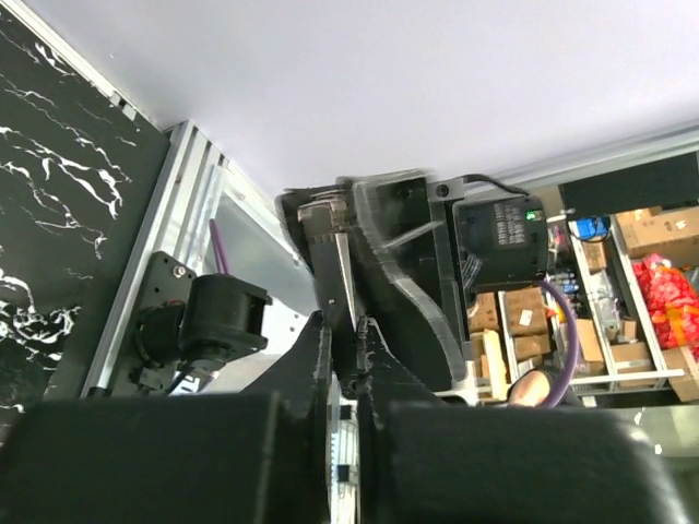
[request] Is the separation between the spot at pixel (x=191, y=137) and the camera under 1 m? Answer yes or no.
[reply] Yes.
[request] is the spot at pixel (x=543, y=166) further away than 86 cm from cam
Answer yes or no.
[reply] No.
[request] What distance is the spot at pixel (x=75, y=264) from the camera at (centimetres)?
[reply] 42.0 cm.
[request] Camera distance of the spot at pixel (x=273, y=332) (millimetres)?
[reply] 697 mm.
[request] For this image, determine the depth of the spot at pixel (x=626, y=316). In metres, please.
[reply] 3.548 m.
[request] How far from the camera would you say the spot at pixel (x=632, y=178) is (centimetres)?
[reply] 74.0 cm.
